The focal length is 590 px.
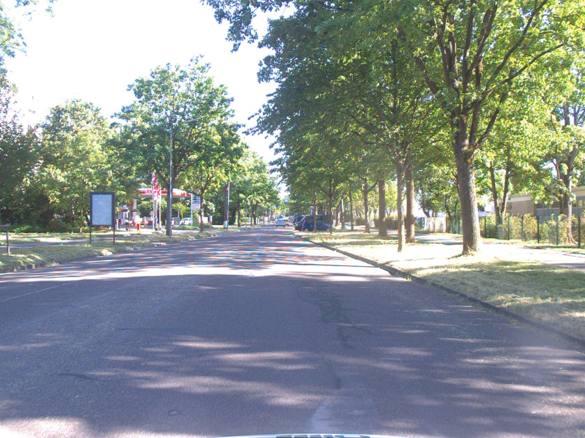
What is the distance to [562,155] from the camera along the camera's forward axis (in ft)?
104

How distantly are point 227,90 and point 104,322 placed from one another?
40361 millimetres

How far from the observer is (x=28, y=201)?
64.1 meters

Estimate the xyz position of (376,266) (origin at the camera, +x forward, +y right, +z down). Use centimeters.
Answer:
(2005, 283, 155)

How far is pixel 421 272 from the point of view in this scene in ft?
53.2

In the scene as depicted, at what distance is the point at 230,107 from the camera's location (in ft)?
155

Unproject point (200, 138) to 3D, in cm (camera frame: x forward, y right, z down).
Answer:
(5273, -823, -683)

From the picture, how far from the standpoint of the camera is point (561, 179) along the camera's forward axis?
113 feet

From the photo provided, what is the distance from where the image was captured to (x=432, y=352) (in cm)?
696

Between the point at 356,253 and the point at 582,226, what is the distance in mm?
11678

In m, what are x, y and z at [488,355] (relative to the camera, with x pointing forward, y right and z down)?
(6.89, 2.28, 1.52)

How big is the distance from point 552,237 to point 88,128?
47254 mm

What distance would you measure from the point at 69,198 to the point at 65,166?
3062 mm

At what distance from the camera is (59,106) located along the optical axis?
199 ft

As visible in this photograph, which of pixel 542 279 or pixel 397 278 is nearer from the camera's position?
pixel 542 279

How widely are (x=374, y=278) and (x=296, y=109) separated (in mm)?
12530

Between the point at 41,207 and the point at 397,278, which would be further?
the point at 41,207

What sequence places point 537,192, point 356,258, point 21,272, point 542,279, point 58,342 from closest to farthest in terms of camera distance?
point 58,342 < point 542,279 < point 21,272 < point 356,258 < point 537,192

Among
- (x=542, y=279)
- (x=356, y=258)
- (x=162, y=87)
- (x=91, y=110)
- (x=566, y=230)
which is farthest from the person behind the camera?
(x=91, y=110)

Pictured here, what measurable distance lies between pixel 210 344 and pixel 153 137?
1650 inches

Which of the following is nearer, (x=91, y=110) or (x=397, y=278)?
(x=397, y=278)

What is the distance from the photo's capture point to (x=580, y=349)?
7328mm

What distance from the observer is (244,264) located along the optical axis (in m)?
19.5
